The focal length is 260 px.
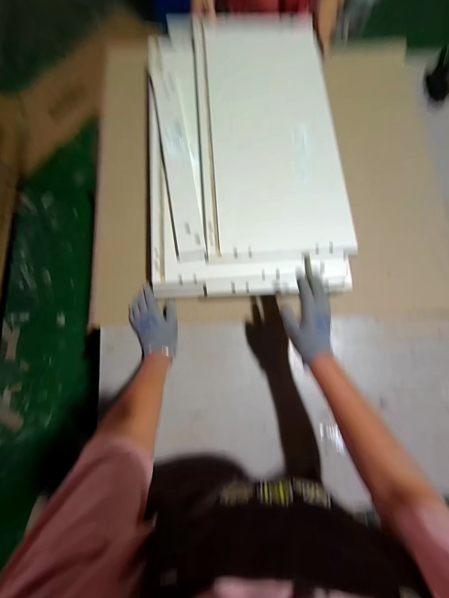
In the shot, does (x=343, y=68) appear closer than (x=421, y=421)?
No

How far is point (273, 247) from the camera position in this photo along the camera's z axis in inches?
23.07

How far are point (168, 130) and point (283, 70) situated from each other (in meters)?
0.35

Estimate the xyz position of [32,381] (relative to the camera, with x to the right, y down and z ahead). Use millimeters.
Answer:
(-934, 405, 1263)

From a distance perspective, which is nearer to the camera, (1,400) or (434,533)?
(434,533)

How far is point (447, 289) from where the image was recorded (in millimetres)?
640

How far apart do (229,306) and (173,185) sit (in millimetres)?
311

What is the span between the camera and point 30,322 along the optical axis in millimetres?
1335

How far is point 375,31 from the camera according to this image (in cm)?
177.0

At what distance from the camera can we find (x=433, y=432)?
1.837 feet

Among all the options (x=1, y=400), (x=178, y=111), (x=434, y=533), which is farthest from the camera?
(x=1, y=400)

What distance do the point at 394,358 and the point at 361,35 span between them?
2.42 meters

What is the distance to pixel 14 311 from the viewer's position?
133.5 cm

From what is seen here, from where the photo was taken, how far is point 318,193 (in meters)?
0.58

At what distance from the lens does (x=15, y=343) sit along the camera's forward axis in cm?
130.4

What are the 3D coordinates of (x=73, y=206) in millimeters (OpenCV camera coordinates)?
(-832, -511, 1429)

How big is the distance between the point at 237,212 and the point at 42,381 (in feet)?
4.20

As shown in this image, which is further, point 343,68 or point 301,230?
point 343,68

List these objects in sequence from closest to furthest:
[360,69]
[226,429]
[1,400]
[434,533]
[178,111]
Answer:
1. [434,533]
2. [226,429]
3. [178,111]
4. [360,69]
5. [1,400]

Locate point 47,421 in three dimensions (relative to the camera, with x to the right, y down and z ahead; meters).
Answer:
(-0.859, 0.597, 1.256)

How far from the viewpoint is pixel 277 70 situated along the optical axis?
67.9 centimetres

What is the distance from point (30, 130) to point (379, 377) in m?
2.02

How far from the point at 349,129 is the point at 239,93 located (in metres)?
0.53
